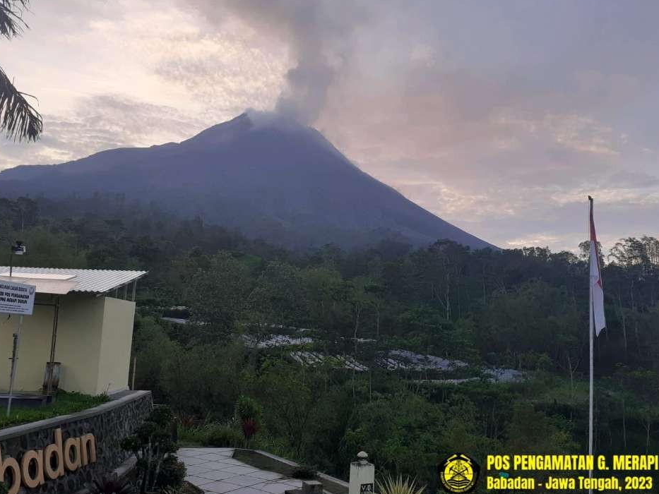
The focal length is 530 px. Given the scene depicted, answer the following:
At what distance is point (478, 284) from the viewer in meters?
58.7

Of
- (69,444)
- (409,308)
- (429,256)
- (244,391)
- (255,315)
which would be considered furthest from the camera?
(429,256)

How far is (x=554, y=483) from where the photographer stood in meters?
17.2

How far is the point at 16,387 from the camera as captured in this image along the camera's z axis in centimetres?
1043

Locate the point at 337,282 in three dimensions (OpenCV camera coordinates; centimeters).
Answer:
(54, 254, 3751)

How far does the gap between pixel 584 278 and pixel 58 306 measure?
5785 cm

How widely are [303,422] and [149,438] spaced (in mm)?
11246

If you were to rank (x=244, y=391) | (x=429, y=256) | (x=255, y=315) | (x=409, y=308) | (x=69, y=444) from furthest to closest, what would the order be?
(x=429, y=256) → (x=409, y=308) → (x=255, y=315) → (x=244, y=391) → (x=69, y=444)

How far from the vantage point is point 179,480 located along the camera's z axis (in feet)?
28.8

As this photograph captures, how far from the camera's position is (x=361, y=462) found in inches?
325

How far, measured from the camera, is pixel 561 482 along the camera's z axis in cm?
1747

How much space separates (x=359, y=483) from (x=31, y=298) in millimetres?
5588

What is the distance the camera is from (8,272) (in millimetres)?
11863

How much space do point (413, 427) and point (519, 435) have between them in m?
4.68

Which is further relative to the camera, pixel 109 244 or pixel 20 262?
pixel 109 244

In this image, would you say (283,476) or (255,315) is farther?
(255,315)

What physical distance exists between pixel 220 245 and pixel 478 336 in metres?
37.1

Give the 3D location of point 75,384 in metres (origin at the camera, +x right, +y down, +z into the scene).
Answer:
(-5.06, 2.74, 10.33)

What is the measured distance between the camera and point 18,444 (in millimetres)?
6120

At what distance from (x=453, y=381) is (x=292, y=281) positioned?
1369 cm

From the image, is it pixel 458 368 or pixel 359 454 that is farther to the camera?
pixel 458 368

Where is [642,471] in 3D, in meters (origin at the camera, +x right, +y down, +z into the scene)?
(19.16, 13.80, 32.66)

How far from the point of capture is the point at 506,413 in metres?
30.7
